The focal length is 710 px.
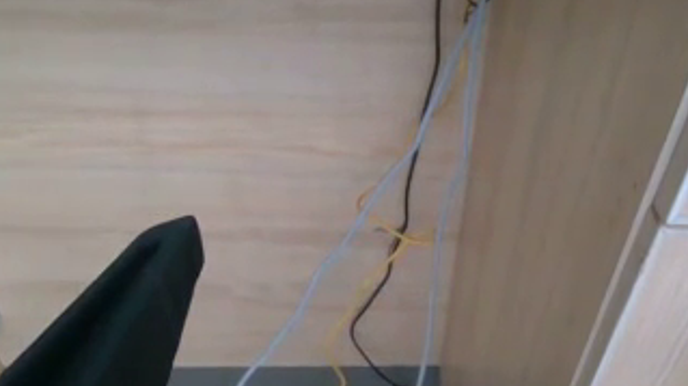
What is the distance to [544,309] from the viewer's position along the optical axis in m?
0.513

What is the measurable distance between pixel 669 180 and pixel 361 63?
504mm

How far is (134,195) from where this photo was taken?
945 mm

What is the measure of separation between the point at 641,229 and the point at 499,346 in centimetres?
34.0

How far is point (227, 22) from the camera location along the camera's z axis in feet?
2.570

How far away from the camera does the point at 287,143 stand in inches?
34.41

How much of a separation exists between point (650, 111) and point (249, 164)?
62.1cm

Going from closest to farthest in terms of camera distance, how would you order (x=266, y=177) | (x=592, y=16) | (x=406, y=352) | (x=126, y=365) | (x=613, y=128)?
(x=126, y=365), (x=613, y=128), (x=592, y=16), (x=266, y=177), (x=406, y=352)

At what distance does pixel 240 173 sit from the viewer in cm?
91.0

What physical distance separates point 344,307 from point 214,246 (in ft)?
0.675

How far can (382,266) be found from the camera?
99.5cm

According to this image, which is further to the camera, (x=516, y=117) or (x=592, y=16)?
(x=516, y=117)

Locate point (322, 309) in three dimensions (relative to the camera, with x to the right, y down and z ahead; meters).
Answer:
(-0.033, 0.177, 1.062)

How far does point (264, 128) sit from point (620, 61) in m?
0.540

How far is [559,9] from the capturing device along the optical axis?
1.630 ft

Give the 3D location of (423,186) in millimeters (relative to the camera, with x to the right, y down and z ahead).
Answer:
(98, -5, 890)

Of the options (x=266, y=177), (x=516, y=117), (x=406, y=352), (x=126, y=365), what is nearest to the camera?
(x=126, y=365)

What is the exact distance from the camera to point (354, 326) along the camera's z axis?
42.79 inches

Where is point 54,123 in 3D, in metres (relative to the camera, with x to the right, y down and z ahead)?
(-0.332, -0.075, 0.878)

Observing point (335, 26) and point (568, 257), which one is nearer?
point (568, 257)

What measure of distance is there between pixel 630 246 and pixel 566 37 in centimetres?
17.2

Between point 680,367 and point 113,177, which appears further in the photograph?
point 113,177

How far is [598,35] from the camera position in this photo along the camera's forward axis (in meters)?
0.413
